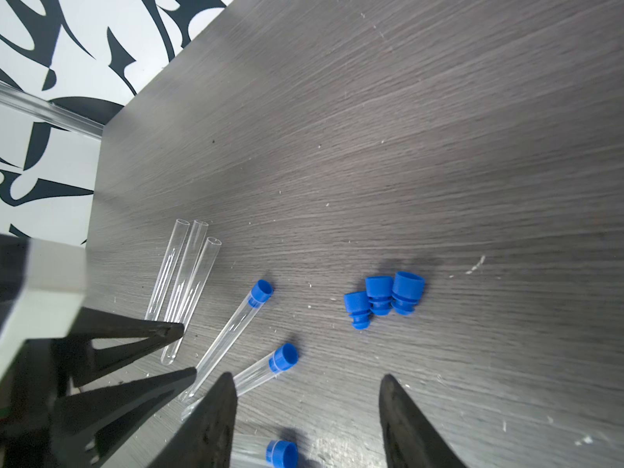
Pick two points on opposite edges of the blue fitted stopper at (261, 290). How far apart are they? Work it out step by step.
Physical size ~ 2.4 cm
Edge pixels: (250, 304), (268, 283)
Size in pixels = sqrt((268 - 250)**2 + (304 - 283)**2) = 28 px
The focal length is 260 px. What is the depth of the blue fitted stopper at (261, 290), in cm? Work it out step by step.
Depth = focal length * physical size / size in pixels = 260 * 2.4 / 28 = 22.3 cm
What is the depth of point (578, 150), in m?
0.121
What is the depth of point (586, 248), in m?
0.114
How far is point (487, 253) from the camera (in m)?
0.136
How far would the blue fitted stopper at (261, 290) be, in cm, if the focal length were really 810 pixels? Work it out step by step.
Depth = focal length * physical size / size in pixels = 810 * 2.4 / 28 = 69.4 cm
